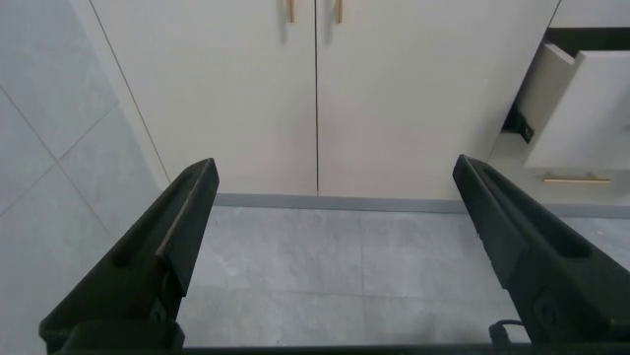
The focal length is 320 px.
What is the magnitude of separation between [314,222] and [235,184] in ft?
0.852

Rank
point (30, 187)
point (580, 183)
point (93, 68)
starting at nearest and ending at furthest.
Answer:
point (30, 187)
point (93, 68)
point (580, 183)

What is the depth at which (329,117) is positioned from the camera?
2.335 ft

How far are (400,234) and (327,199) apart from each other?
23.5cm

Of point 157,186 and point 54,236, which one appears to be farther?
point 157,186

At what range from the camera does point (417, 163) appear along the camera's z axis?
2.577 feet

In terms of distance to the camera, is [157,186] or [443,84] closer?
[443,84]

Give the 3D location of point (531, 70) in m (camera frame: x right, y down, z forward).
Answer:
(0.432, -0.220, 0.621)

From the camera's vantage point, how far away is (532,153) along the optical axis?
24.79 inches

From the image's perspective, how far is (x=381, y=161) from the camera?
0.789 meters

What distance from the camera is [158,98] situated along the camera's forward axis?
2.306 feet

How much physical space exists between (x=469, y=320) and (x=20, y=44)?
1.008 m

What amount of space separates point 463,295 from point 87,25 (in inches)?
39.47

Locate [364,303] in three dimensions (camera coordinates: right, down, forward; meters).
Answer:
(0.127, 0.295, 0.776)

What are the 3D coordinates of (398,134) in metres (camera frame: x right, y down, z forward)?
(0.196, -0.108, 0.731)

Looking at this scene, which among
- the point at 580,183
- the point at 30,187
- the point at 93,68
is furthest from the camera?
the point at 580,183

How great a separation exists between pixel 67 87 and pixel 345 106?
0.527 meters

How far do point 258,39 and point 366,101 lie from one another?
0.816 ft

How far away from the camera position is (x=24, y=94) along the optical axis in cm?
49.7

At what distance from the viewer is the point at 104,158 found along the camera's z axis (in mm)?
679

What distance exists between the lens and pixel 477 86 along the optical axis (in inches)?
25.01

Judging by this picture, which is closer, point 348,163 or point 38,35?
point 38,35

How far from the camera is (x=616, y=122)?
563 mm
